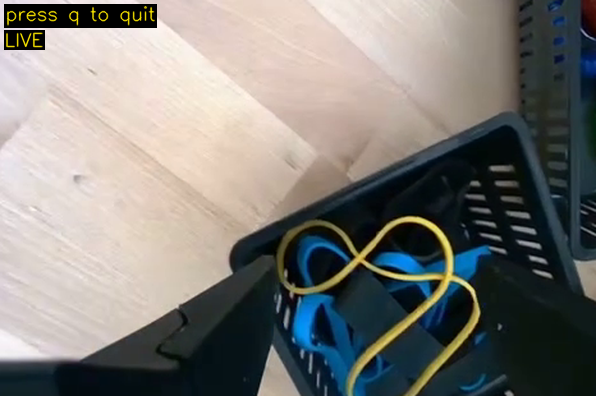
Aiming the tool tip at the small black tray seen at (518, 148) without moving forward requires 0.05 meters to the right and 0.02 meters up.
